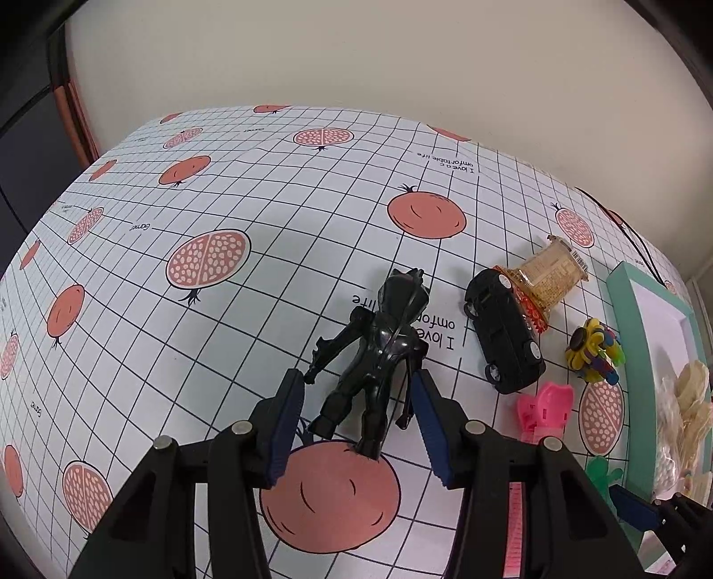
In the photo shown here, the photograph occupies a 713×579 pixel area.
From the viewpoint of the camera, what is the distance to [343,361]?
147 mm

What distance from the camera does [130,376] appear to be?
0.432 ft

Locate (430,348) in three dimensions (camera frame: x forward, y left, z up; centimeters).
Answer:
(15.4, -4.4, -2.5)

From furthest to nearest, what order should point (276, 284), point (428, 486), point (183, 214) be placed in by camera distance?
point (183, 214)
point (276, 284)
point (428, 486)

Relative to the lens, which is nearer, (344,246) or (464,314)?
(464,314)

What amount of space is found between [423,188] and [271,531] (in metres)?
0.28

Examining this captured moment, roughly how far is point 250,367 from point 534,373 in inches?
6.05

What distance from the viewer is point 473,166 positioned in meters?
0.27

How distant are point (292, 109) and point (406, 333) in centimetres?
41.4

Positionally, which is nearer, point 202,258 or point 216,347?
point 216,347

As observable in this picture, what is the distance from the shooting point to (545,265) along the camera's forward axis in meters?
0.16

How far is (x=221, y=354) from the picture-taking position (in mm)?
146

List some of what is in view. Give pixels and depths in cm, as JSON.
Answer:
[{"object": "wrapped cracker packet", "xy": [550, 278], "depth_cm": 15.7}, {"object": "black toy car", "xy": [506, 329], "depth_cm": 13.4}, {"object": "pink hair roller", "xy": [546, 408], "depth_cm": 10.8}]

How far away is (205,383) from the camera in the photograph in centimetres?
13.6

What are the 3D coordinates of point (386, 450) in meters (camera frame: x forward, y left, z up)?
(0.123, -0.016, -0.073)

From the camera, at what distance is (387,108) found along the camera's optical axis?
360mm

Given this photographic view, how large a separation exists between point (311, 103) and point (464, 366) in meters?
0.48

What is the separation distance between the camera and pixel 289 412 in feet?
0.29
